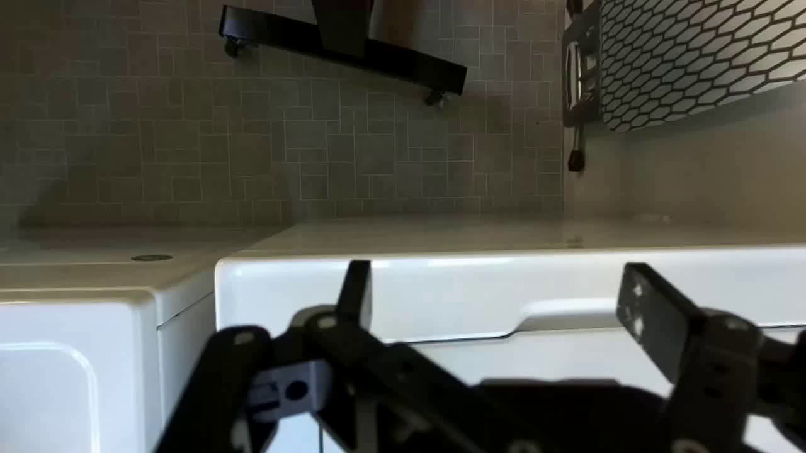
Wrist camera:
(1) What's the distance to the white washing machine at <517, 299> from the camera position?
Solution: 0.42 metres.
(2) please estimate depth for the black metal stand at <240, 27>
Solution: 0.83 metres.
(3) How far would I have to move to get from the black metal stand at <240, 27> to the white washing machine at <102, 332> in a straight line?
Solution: 0.63 metres.
